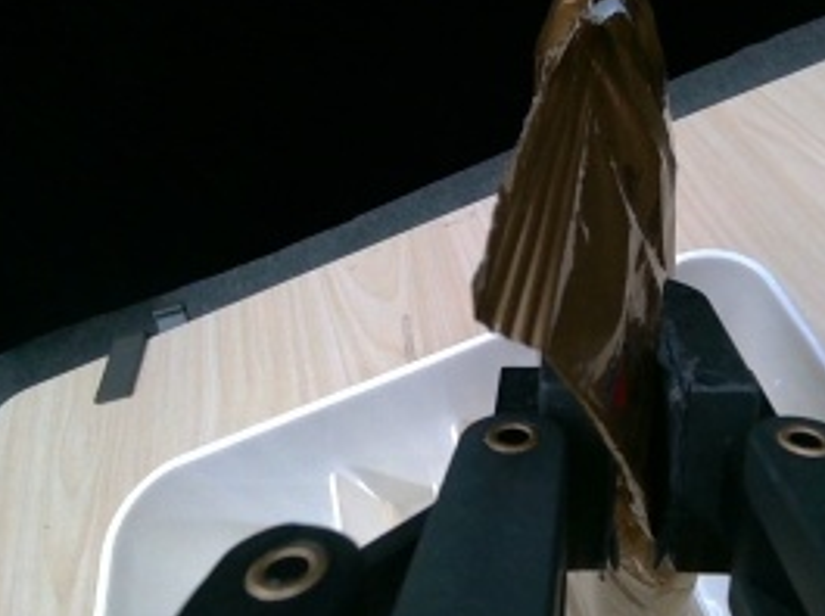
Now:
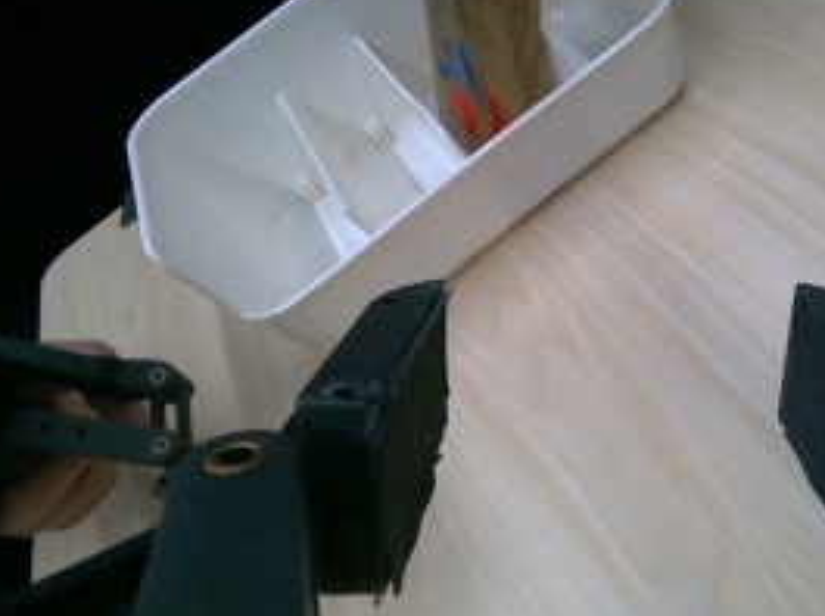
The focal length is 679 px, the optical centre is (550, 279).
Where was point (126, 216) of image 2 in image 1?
[104, 387]
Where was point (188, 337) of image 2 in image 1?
out of view
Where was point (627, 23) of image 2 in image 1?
hidden
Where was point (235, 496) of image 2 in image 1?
on the gripper
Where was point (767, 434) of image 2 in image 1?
out of view
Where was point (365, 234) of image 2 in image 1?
out of view
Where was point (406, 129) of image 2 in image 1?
hidden
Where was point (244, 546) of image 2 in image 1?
on the gripper
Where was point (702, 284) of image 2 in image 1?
out of view
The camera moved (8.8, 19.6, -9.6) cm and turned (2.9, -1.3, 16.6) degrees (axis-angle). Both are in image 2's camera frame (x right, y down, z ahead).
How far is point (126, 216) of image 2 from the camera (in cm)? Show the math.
Match in image 1: (104, 387)
Lens distortion: small
Without the rotation = (104, 387) rotated by (-2.9, 1.3, -16.6) degrees = (174, 542)
Disparity in y = 542 - 216 = 326 px
Pixels from centre = 542 - 279 = 263 px
Depth = (focal length * move down - pixels from centre * move ahead) / disparity = (679 * 19.6 - 263 * (-9.6)) / 326 = (13308.4 - (-2524.8)) / 326 = 15833.2 / 326 = 48.6 cm
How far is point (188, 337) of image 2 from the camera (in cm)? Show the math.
Match in image 1: out of view, so can't triangulate
Depth: about 37.1 cm
